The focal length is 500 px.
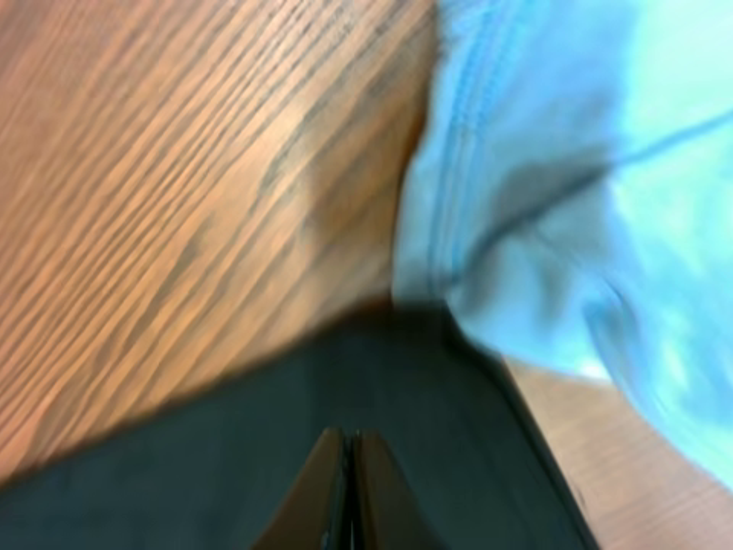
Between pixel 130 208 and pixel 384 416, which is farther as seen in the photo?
pixel 384 416

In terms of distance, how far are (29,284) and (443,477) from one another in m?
0.180

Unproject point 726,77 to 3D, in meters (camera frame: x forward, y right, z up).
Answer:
(0.135, 0.096, 0.053)

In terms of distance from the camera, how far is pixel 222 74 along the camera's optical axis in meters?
0.151

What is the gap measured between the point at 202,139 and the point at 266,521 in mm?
167

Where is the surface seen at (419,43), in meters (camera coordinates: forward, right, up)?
(0.143, 0.015, 0.067)

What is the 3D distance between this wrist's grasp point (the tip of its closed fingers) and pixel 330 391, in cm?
9.7

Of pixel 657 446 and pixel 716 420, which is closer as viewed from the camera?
pixel 716 420

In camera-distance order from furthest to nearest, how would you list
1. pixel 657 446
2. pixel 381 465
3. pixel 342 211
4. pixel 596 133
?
pixel 657 446, pixel 342 211, pixel 596 133, pixel 381 465

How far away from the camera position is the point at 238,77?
15.1cm

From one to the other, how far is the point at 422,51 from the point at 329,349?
0.105 meters

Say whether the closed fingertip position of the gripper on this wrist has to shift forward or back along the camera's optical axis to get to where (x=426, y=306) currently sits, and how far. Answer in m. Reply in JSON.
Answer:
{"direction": "forward", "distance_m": 0.078}

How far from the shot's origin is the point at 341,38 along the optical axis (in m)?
0.144

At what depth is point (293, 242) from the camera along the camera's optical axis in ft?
0.556

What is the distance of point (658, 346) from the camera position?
155 millimetres

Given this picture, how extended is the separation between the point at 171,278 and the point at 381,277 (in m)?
0.077

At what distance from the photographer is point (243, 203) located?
16.6cm

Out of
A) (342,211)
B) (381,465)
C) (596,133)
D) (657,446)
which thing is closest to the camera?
(381,465)

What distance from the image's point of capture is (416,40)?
0.143 meters

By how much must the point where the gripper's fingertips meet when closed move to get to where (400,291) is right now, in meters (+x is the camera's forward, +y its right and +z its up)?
(0.076, 0.015, 0.029)

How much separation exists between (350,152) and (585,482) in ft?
0.507

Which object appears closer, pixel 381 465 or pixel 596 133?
pixel 381 465

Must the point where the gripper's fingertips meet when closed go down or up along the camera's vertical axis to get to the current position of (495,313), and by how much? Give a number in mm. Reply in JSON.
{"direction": "up", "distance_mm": 22}

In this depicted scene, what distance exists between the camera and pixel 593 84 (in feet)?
0.456

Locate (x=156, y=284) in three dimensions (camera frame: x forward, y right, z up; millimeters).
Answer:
(181, -78, -4)

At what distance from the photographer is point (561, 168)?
14.8cm

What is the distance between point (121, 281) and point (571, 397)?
171 mm
